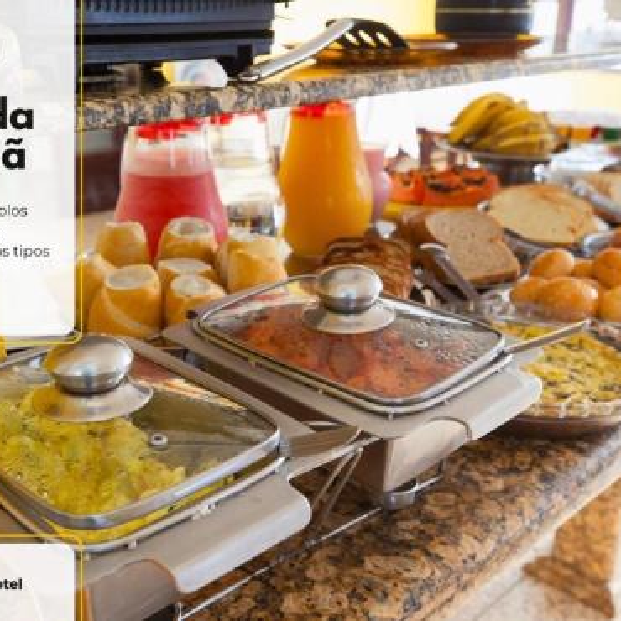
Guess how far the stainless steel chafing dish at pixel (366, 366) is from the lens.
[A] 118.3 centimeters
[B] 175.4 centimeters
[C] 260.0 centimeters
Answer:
[A]
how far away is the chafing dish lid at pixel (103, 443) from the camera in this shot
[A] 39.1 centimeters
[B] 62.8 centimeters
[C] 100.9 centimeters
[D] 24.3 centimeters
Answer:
[C]
